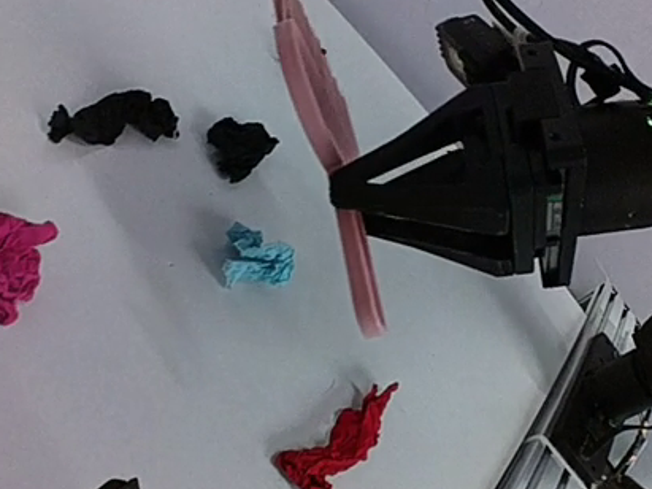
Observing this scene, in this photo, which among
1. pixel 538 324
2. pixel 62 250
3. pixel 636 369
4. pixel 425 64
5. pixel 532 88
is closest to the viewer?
pixel 532 88

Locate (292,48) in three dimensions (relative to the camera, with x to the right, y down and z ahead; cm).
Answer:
(-1.5, -8.5, 22.4)

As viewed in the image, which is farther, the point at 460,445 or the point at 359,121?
the point at 359,121

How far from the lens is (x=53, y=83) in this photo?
1.191 feet

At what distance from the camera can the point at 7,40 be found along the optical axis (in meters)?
0.358

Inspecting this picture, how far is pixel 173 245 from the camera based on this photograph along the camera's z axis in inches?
13.80

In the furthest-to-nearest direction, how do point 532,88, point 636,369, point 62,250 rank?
1. point 636,369
2. point 62,250
3. point 532,88

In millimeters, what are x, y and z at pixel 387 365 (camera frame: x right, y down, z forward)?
(45, 90, 394)

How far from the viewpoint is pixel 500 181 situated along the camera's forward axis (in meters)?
0.188

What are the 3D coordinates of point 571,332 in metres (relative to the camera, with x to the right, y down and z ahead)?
(0.278, 0.101, 0.566)

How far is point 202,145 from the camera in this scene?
414mm

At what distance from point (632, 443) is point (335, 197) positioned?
0.456 m

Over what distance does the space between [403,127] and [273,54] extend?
0.170 metres

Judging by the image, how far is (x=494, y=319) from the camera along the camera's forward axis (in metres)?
0.496

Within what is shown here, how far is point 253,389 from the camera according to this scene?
32.4 cm

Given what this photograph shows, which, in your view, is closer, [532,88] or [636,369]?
[532,88]

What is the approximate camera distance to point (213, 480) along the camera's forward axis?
277 millimetres

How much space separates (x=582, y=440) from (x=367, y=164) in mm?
375

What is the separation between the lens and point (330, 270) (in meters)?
0.416

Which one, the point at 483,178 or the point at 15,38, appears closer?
the point at 483,178

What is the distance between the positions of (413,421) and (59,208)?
0.931 ft

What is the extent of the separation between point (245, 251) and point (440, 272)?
0.686ft

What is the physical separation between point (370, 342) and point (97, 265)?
0.202 meters
